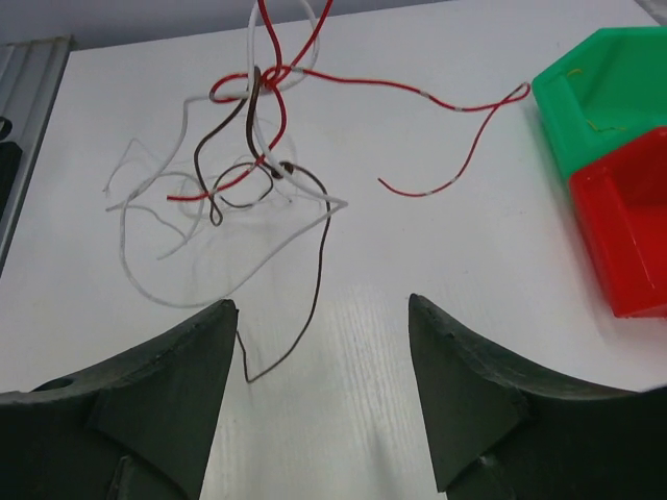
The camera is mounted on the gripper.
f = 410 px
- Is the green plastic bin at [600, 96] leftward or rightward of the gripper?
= right
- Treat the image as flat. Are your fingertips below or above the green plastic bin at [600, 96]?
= below
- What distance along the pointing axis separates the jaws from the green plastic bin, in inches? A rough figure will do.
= 11
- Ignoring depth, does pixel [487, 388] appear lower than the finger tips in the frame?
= yes
